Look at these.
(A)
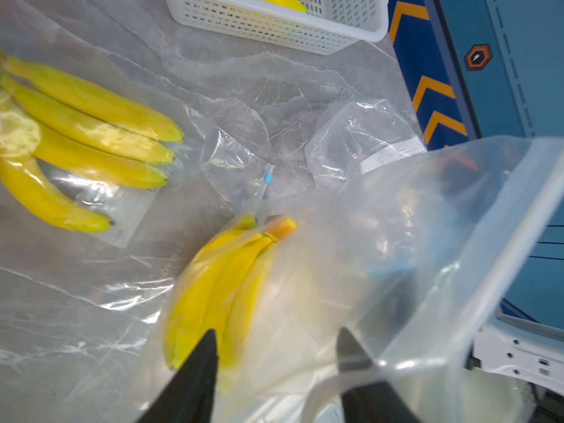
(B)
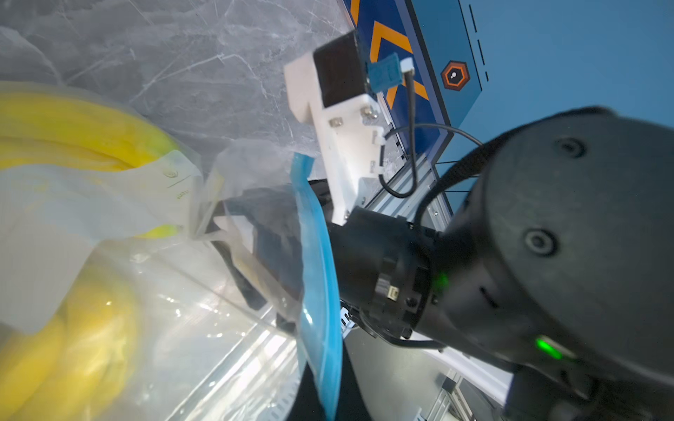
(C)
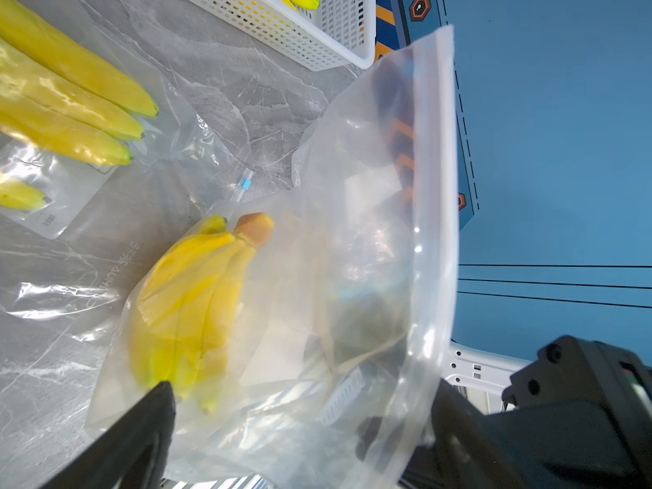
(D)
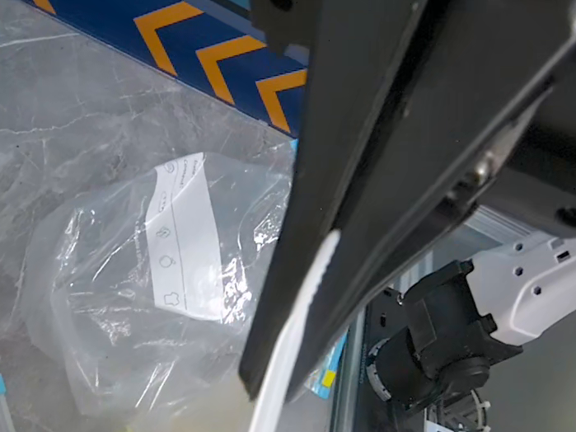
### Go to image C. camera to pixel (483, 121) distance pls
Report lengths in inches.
Roughly 23.0 inches.

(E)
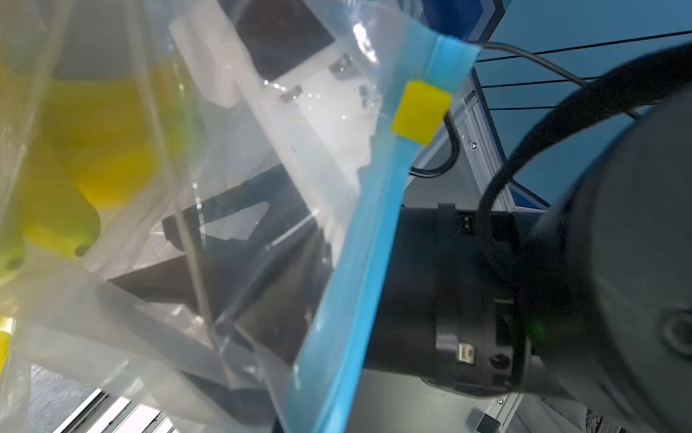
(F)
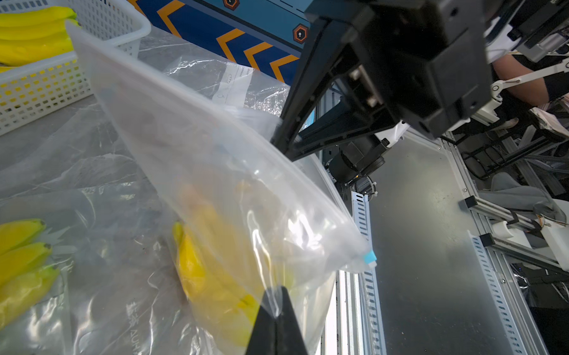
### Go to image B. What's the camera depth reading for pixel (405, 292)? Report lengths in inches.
Roughly 4.9 inches.

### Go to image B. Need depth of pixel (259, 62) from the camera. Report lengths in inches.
Roughly 12.8 inches.

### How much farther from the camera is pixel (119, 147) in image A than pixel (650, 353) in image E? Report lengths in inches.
8.1 inches.

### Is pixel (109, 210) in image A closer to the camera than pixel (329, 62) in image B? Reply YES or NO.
NO.

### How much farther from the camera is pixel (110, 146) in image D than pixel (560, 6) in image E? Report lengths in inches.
4.5 inches.

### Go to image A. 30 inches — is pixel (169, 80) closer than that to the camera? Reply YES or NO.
YES.

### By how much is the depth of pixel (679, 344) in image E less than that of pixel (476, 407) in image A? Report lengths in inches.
20.6 inches.

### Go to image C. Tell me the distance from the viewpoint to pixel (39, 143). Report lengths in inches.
Roughly 8.8 inches.

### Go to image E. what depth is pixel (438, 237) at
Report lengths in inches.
Roughly 5.9 inches.

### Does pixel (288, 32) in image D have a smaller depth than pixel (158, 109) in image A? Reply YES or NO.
YES.

